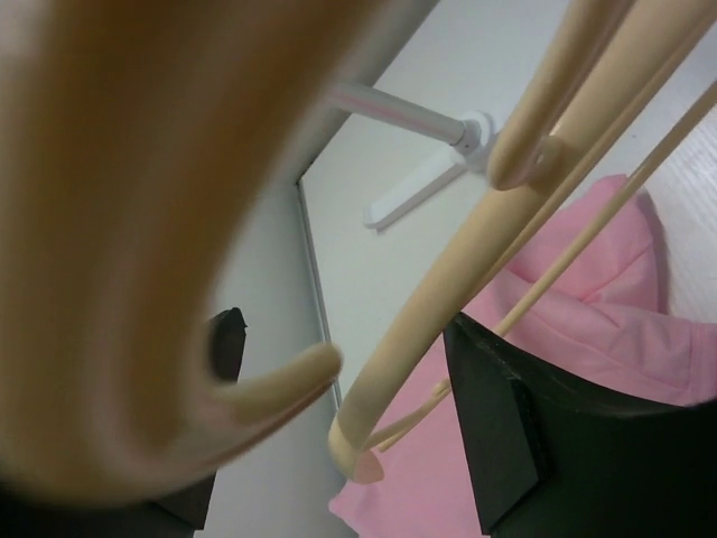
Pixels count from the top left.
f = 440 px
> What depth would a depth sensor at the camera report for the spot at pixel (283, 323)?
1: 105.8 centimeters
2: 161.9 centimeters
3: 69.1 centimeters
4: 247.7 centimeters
3
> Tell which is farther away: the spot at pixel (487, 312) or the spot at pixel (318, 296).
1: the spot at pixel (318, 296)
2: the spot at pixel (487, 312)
1
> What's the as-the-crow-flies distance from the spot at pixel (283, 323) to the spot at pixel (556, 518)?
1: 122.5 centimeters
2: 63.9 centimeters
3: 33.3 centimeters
2
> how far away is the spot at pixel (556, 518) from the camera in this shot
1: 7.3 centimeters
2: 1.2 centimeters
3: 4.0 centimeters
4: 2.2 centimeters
1
